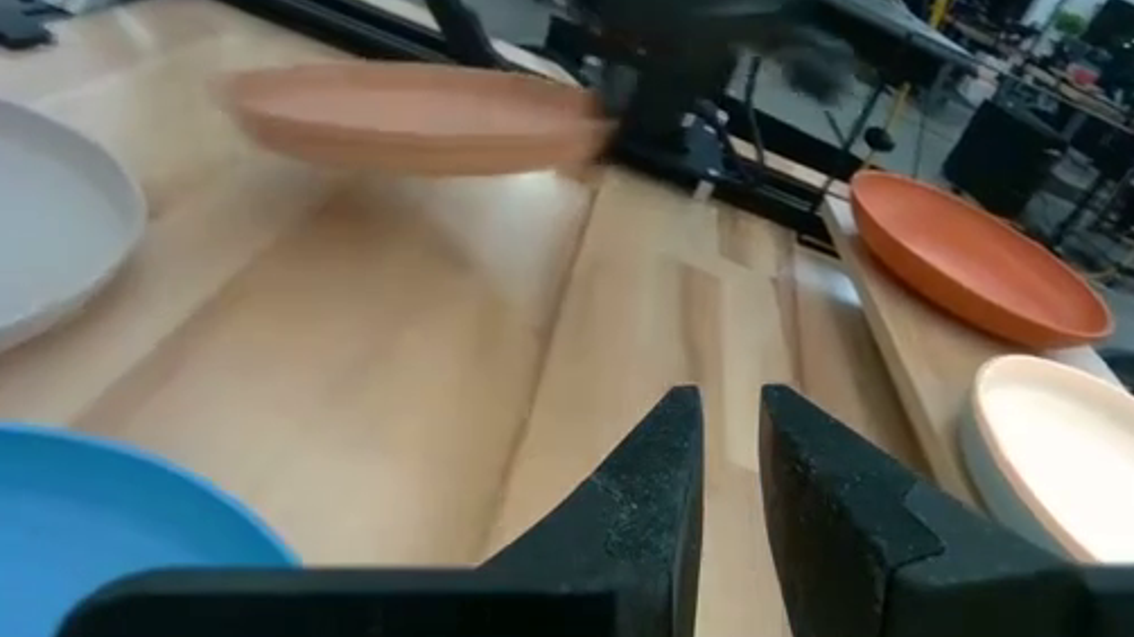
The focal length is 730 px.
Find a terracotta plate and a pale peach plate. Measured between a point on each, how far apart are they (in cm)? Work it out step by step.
Terracotta plate: at (997, 258), depth ≈ 56.7 cm
Pale peach plate: at (1096, 475), depth ≈ 35.5 cm
Difference across the image ≈ 12.4 cm
Depth difference = 56.7 - 35.5 = 21.2 cm
Straight-line distance = sqrt(difference across the image^2 + depth difference^2) = sqrt(12.4^2 + 21.2^2) = 24.6 cm
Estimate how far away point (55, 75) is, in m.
0.382
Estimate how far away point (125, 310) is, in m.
0.277
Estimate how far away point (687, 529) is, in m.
0.074
